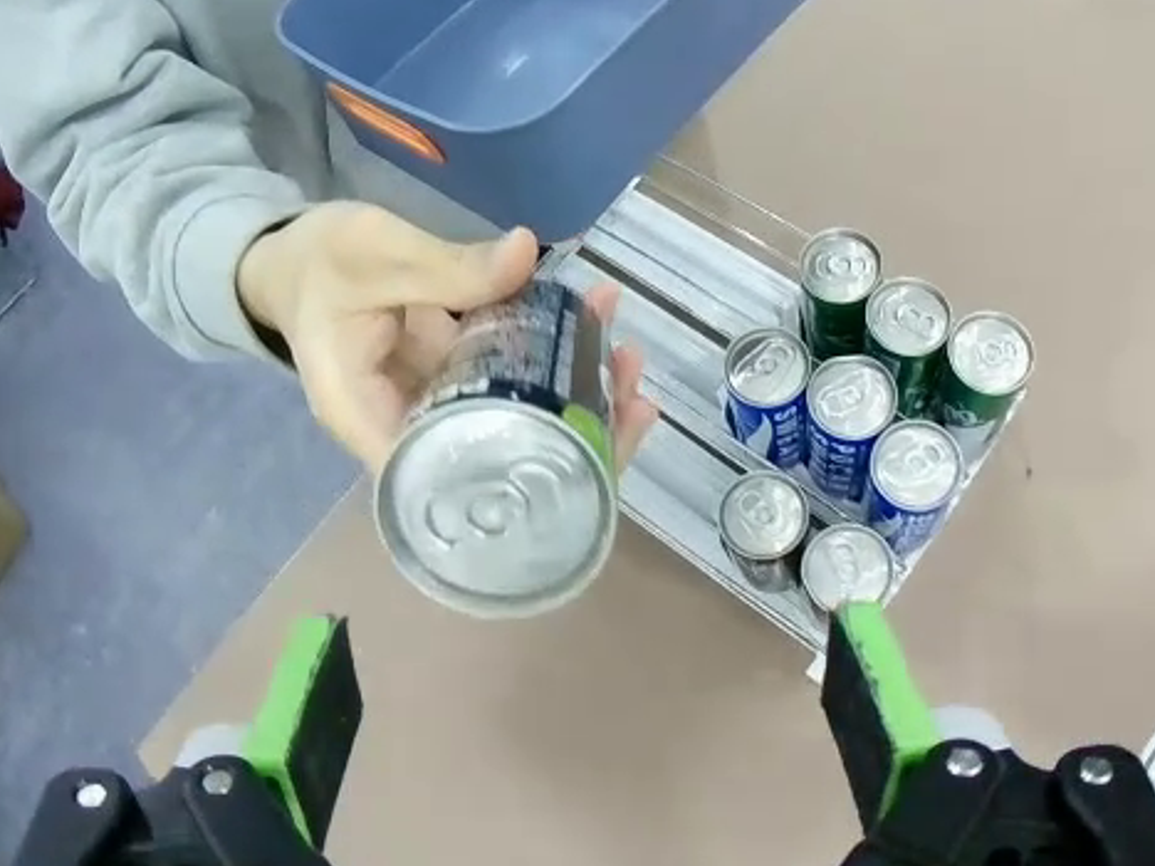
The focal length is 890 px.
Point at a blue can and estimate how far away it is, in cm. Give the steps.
Position in the image: (767, 360)
Edges: (728, 398), (805, 398)
Apparent span = 805 - 728 = 77 px
Actual span ≈ 4.4 cm
Distance = focal length * actual span / apparent span = 890 * 4.4 / 77 = 50.9 cm
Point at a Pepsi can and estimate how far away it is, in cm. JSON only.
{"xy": [916, 466], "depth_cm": 46.4}
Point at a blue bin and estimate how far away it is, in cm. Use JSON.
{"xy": [520, 38], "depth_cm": 52.6}
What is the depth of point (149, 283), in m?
0.411
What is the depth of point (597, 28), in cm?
51.9
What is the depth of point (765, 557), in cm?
48.1
